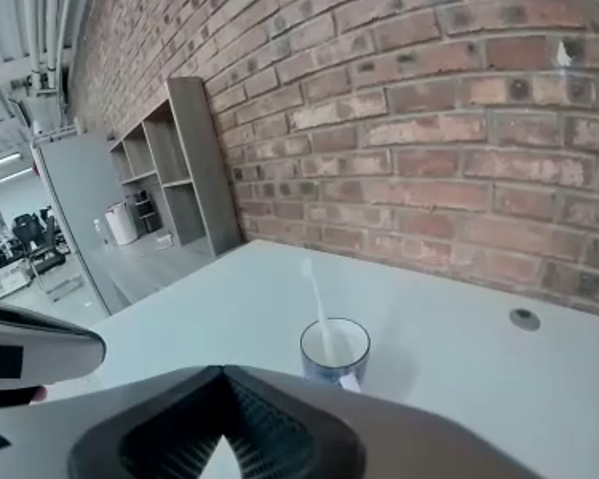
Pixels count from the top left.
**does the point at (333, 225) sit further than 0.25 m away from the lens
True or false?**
True

